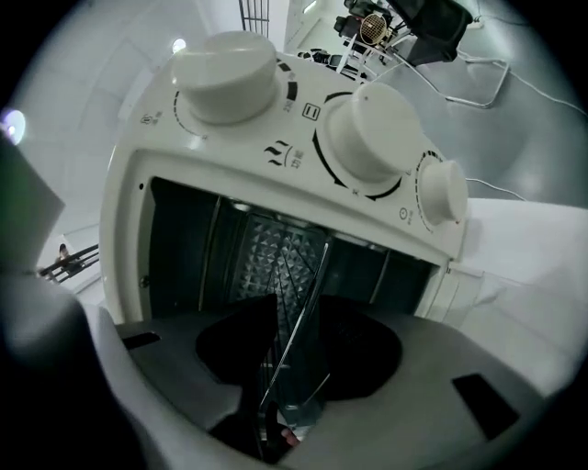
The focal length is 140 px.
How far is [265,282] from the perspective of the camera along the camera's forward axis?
32.1 centimetres

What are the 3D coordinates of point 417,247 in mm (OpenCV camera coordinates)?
(77, 11, 73)

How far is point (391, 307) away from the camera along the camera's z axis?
127 millimetres

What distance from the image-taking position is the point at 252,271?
0.312m

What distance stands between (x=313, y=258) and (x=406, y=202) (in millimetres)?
286

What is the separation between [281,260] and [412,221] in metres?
0.288

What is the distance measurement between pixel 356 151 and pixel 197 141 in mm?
57

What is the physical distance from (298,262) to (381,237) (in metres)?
0.278

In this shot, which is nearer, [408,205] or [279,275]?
[408,205]

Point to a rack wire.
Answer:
[310,298]

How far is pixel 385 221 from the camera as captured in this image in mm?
60

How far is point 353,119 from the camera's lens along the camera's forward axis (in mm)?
36

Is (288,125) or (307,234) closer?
(288,125)

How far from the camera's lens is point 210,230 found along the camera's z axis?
104mm

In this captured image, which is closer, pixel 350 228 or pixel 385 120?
pixel 385 120

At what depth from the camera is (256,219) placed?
303mm

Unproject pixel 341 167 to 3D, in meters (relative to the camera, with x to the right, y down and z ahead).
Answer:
(0.017, -0.025, 0.051)

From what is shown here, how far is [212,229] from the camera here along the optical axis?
0.105 metres
